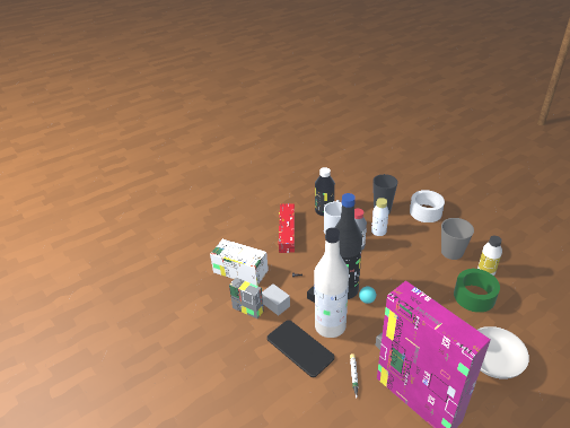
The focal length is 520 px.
Measured in 3D, the distance from the cup near [452, 244] to the box near [246, 297] is 0.56 m.
The estimated depth of the cup near [452, 244] from the camera is 1.36 m.
The estimated depth of the box near [246, 297] from the camera is 1.24 m.
The 3D distance between the spot at pixel [322, 271] and the spot at pixel [385, 206] comes to 0.41 m.
The distance of the spot at pixel [333, 188] from the spot at pixel [317, 308] is about 0.45 m.
Measured from the camera, the spot at pixel [385, 206] is 1.43 m away.
From the camera's viewpoint, the farther of the spot at pixel [317, 308] and the spot at pixel [424, 396] is the spot at pixel [317, 308].
The spot at pixel [401, 391] lies at roughly 1.07 m from the camera.
